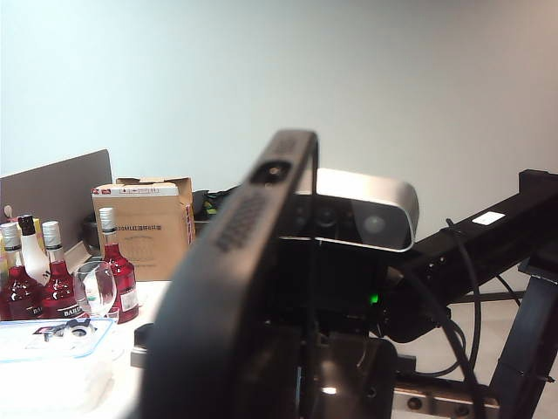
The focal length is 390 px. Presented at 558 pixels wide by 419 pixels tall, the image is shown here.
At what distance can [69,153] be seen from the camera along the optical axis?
1.702 metres

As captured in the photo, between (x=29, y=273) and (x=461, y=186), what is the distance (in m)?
1.699

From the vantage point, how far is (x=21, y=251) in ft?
2.881

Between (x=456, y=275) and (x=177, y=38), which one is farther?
(x=177, y=38)

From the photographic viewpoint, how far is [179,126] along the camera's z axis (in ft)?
5.563

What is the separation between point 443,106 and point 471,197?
0.454 m

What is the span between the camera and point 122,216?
114.0 cm

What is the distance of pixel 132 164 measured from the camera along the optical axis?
1.731 meters

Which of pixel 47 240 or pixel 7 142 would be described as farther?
pixel 7 142

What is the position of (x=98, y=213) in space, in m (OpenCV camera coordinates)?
(-0.530, 0.009, 1.118)

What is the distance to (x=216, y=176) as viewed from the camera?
5.806 ft

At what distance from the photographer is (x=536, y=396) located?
0.419m

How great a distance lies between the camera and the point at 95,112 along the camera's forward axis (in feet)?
5.447

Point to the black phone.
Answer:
(236, 263)

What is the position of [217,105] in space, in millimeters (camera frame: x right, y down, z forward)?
(-292, -446, 1678)

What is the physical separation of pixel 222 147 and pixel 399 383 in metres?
1.623

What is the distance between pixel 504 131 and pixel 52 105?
1938mm

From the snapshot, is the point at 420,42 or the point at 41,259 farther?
the point at 420,42
